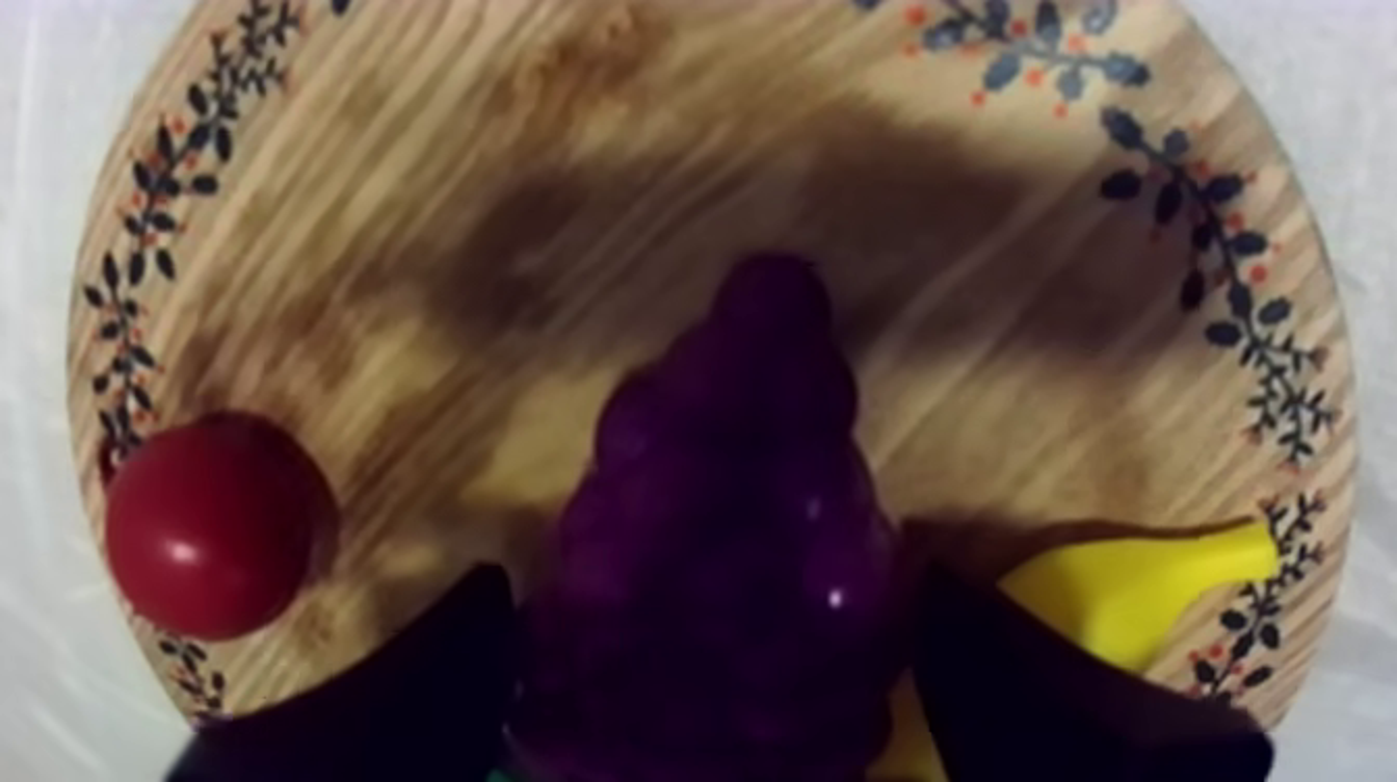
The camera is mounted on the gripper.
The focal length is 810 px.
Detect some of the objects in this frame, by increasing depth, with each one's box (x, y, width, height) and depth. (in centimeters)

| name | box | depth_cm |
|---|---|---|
| round wooden plate | [69, 0, 1286, 724] | 13.3 |
| yellow toy banana | [1000, 520, 279, 152] | 13.4 |
| red ball | [106, 414, 231, 227] | 14.0 |

